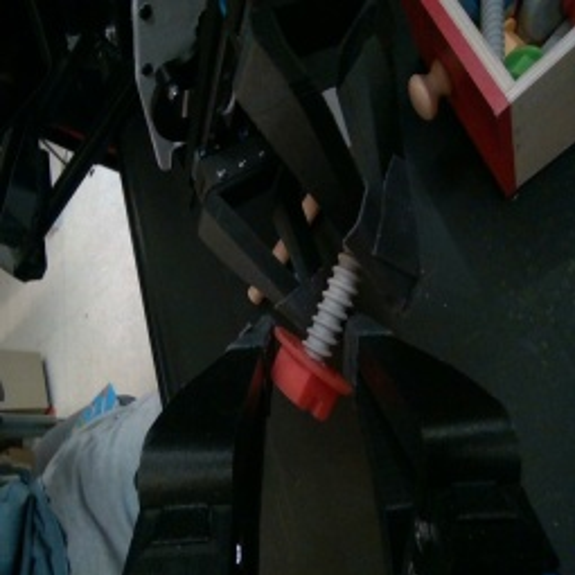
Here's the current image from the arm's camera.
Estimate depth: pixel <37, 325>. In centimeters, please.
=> I'd estimate 162.2 centimeters.
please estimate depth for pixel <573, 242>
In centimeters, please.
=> Close to 22.0 centimeters.
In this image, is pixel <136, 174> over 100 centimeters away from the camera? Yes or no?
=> no
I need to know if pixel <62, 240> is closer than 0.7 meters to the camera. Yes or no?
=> no
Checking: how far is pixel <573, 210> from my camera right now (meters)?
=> 0.223 meters or so.
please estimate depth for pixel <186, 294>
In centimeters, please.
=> Approximately 41.6 centimeters.
